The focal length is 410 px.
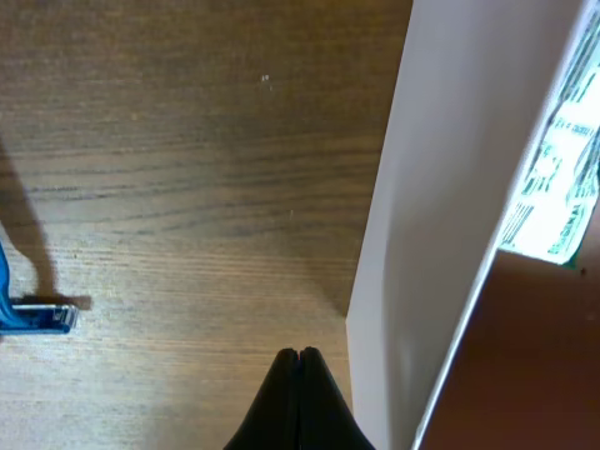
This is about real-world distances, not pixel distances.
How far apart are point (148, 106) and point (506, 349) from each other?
17.9 centimetres

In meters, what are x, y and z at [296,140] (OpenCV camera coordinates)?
(-0.001, -0.030, 0.144)

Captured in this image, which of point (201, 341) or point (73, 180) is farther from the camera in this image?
point (201, 341)

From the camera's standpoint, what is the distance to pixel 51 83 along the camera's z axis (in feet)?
0.460

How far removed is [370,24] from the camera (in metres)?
0.127

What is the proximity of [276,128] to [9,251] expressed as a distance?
5.03 inches

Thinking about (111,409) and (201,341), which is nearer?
(201,341)

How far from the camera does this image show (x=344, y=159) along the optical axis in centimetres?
14.6

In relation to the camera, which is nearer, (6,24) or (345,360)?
(6,24)

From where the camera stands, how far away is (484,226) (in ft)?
0.207

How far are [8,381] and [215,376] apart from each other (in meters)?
0.110

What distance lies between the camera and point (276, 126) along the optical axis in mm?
143

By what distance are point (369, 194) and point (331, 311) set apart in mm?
56

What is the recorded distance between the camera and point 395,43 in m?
0.129

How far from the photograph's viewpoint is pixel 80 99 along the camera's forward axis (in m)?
0.142

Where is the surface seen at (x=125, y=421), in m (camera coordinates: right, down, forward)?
(-0.094, 0.106, 0.217)

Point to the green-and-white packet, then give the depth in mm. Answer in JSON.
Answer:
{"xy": [565, 163], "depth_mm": 107}

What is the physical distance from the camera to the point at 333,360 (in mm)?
189
